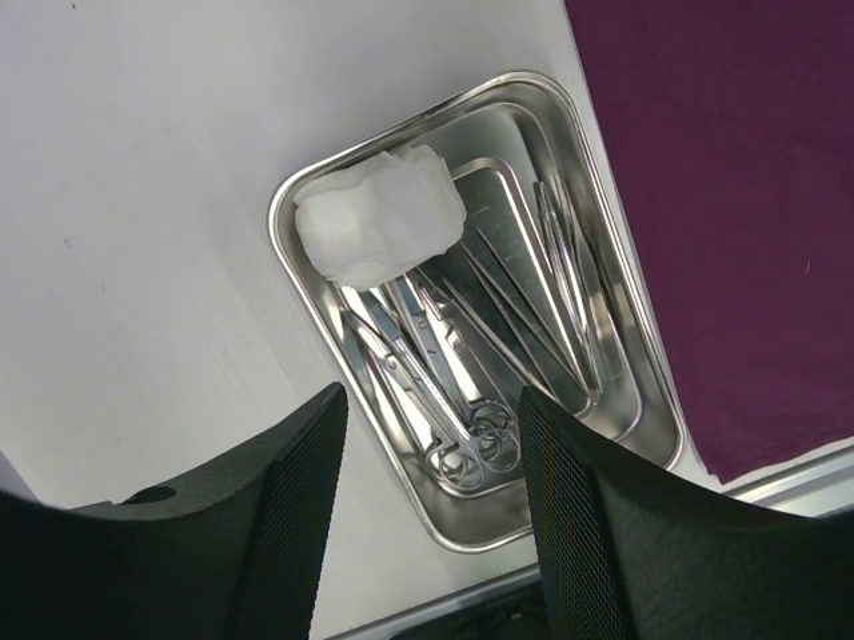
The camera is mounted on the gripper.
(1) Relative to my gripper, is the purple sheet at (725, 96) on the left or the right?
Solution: right
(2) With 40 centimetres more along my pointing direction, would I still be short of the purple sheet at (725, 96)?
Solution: nope
